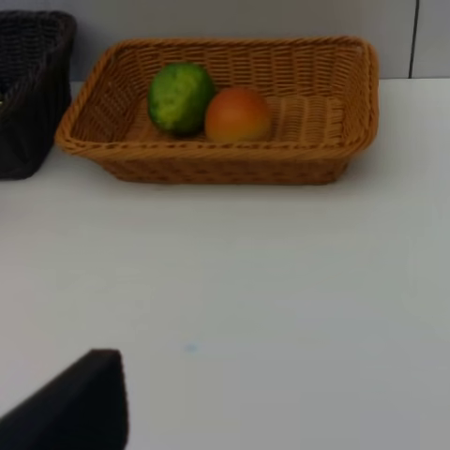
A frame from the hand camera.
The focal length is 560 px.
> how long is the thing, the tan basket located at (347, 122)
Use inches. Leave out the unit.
11.2
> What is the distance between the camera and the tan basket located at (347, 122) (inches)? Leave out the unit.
21.5
